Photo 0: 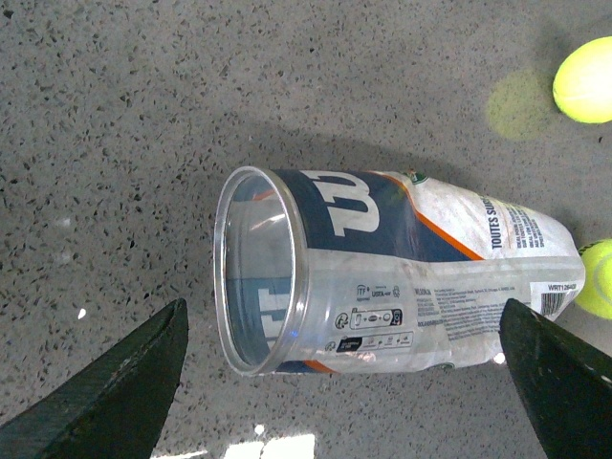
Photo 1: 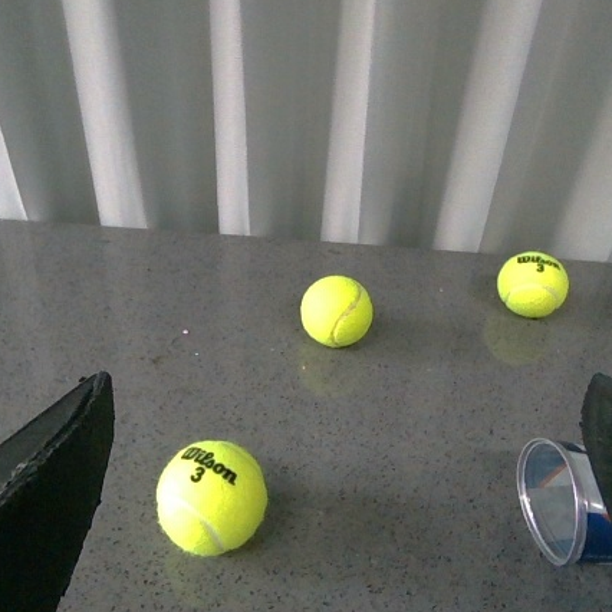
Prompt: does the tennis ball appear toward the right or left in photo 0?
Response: right

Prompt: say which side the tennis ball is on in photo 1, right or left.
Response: left

